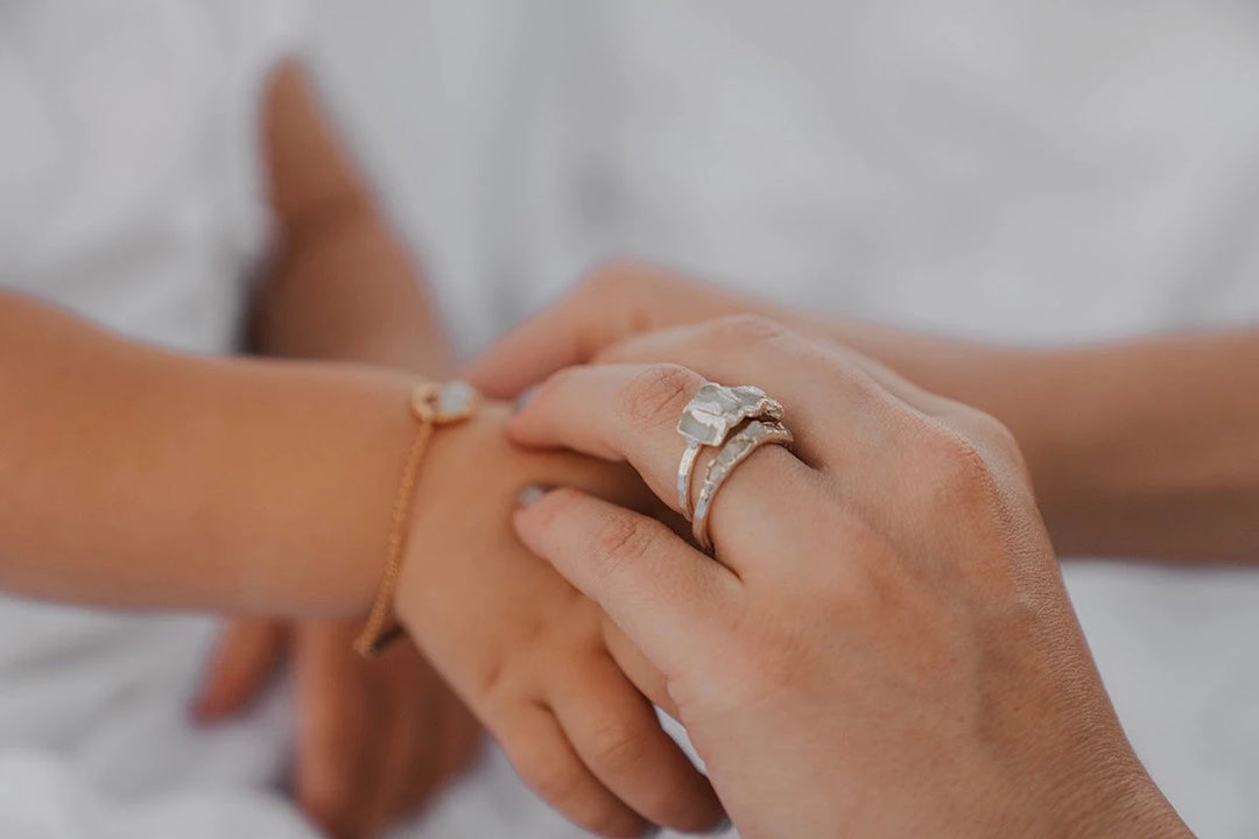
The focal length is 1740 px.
nearer the camera, the gold chain bracelet or the silver ring at (x=729, y=465): the silver ring
nearer the camera, the stackable ring at (x=717, y=425) or the spot at pixel (x=273, y=232): the stackable ring at (x=717, y=425)
nearer the camera, the spot at pixel (x=192, y=644) or the spot at pixel (x=1226, y=281): the spot at pixel (x=192, y=644)
